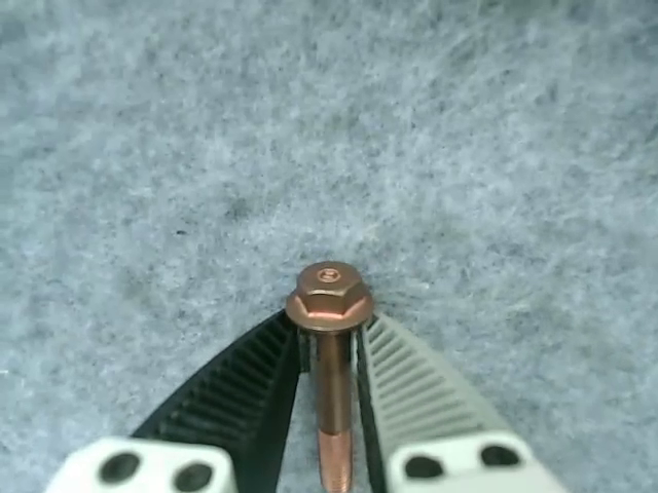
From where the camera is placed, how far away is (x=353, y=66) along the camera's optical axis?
0.309ft

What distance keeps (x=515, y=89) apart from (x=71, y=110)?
0.09 meters

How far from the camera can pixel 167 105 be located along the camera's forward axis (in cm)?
10.0

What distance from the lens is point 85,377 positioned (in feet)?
0.43

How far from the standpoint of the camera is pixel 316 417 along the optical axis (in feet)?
0.42

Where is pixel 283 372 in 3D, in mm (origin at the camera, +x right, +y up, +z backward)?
(-11, -28, -105)

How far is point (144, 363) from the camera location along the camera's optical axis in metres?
0.13

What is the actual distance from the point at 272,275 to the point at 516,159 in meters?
0.06

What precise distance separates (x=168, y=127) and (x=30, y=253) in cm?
5.0

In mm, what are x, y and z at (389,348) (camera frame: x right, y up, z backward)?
(13, -23, -103)

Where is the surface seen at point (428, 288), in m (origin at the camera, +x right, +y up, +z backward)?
(0.024, -0.010, -0.113)

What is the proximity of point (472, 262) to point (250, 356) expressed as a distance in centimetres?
5.6

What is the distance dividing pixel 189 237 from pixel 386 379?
0.06 metres

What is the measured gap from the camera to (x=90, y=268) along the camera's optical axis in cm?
11.7

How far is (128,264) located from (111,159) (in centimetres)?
2.6

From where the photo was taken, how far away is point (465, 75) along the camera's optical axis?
0.306 feet

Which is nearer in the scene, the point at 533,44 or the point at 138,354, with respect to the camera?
the point at 533,44

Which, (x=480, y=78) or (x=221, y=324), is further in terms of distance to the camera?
(x=221, y=324)

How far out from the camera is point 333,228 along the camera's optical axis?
0.356 ft

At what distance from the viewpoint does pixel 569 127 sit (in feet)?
0.32
